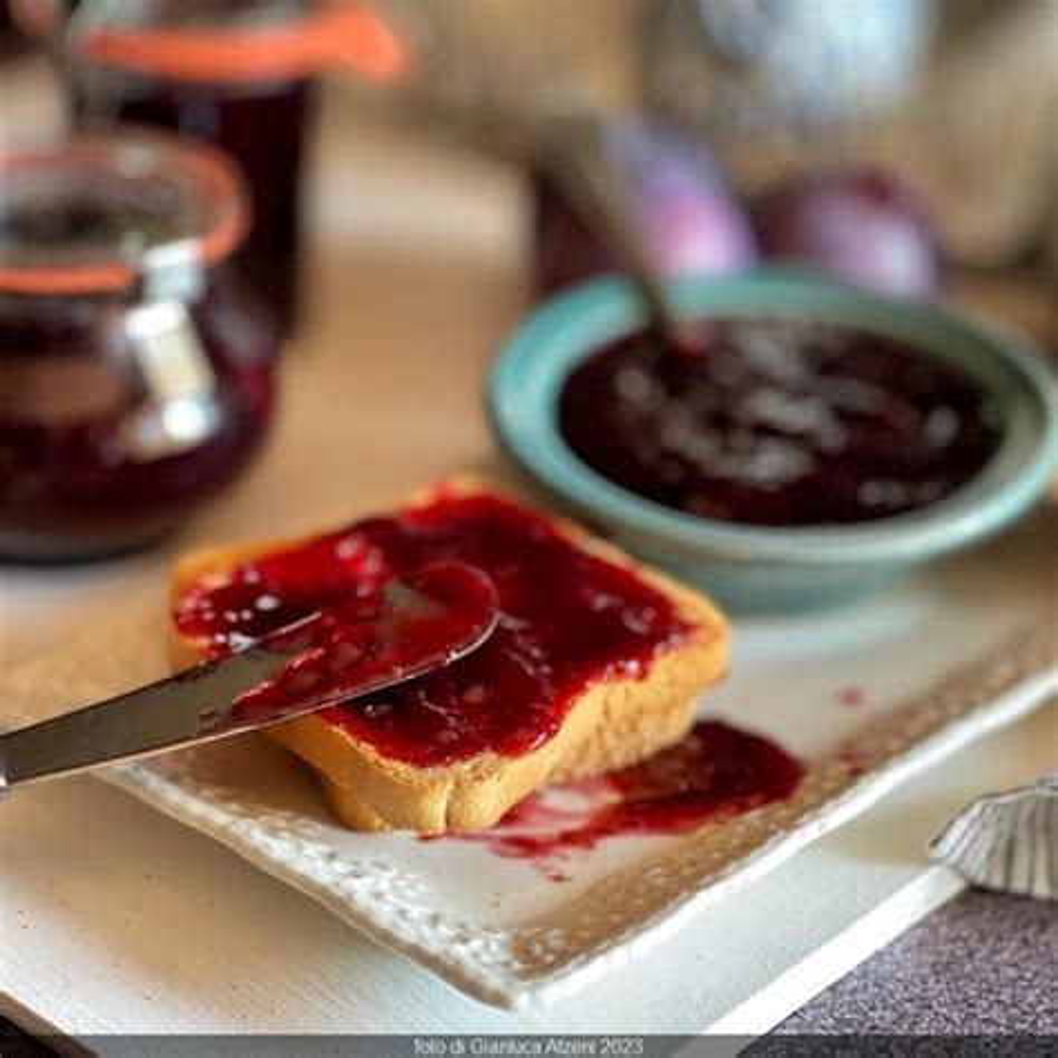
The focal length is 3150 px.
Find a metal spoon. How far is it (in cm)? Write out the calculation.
Pixel: (612, 217)
Opposite edges: (559, 119), (686, 353)
Size in pixels = sqrt((686 - 559)**2 + (353 - 119)**2) = 266 px
Physical size ~ 7.2 cm
Depth = focal length * physical size / size in pixels = 3150 * 7.2 / 266 = 85.3 cm
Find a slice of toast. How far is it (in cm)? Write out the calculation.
Pixel: (496, 775)
Opposite edges: (175, 664), (724, 668)
Size in pixels = sqrt((724 - 175)**2 + (668 - 664)**2) = 549 px
Physical size ~ 11.4 cm
Depth = focal length * physical size / size in pixels = 3150 * 11.4 / 549 = 65.4 cm
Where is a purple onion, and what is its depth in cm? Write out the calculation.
Pixel: (661, 213)
Opposite edges: (536, 231), (733, 199)
Size in pixels = sqrt((733 - 536)**2 + (231 - 199)**2) = 200 px
Physical size ~ 5.5 cm
Depth = focal length * physical size / size in pixels = 3150 * 5.5 / 200 = 86.6 cm
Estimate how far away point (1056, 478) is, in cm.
76.9
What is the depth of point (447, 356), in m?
0.872
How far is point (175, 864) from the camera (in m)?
0.659
